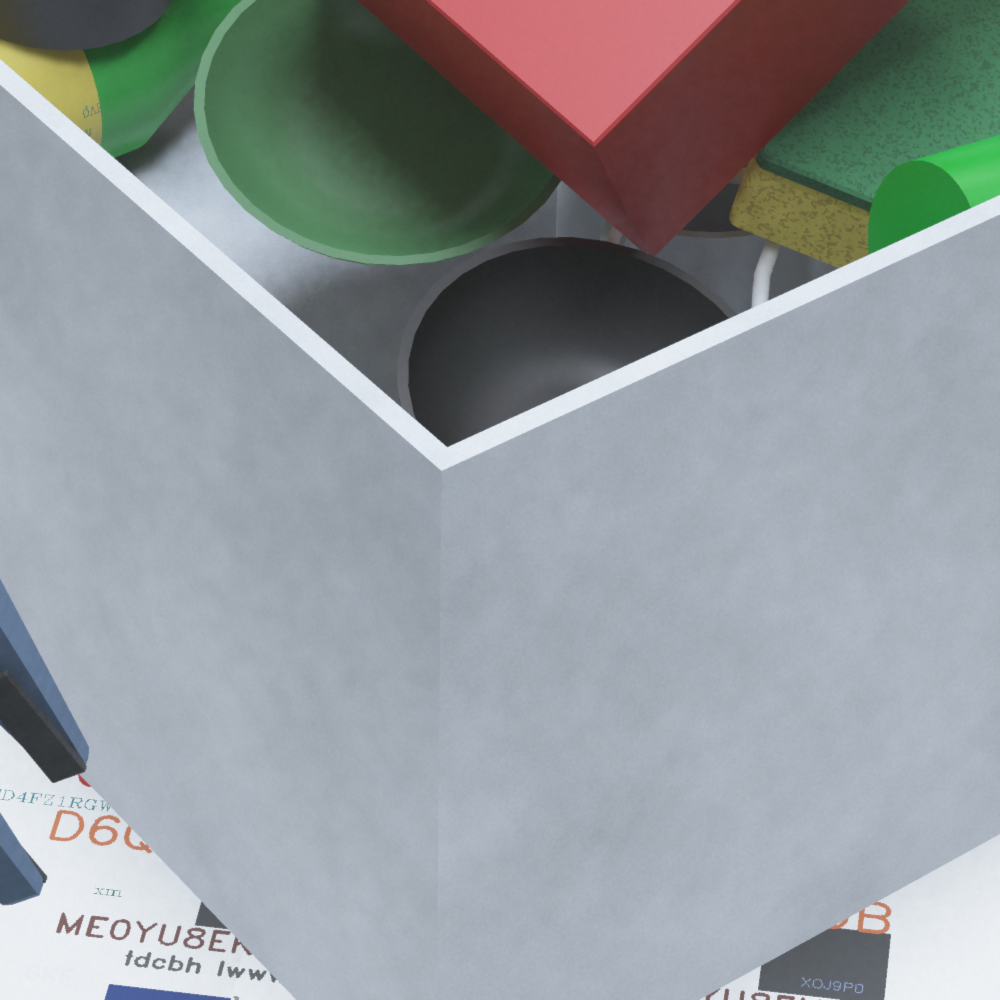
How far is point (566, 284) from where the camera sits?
3.905ft

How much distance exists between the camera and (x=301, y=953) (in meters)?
1.09

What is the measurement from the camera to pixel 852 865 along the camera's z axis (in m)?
1.12

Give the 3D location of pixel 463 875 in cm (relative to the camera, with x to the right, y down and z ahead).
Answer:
(-0.9, 9.0, 101.7)

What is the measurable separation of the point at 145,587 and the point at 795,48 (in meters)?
0.24

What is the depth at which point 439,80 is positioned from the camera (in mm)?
1263

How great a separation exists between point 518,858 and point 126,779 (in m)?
0.16

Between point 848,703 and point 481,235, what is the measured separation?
210 millimetres

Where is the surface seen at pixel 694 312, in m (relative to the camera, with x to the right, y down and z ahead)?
(0.054, -0.052, 1.187)

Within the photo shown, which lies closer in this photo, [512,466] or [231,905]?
[512,466]

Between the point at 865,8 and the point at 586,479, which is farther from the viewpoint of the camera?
the point at 865,8

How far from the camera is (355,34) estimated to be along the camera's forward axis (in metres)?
1.26

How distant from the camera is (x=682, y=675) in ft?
3.37

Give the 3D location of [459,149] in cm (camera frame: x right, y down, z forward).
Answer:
(-1.2, -10.3, 125.1)

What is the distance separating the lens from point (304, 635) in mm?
1020

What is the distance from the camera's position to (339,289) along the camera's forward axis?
1.34 meters

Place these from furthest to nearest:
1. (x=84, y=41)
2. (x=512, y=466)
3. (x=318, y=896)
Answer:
1. (x=84, y=41)
2. (x=318, y=896)
3. (x=512, y=466)

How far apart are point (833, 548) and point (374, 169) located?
0.26 meters

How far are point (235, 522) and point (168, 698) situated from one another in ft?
0.30

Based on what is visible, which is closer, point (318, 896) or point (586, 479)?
point (586, 479)

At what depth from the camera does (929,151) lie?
121.3cm

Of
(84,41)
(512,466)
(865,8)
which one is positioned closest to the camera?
(512,466)

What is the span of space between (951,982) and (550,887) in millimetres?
134
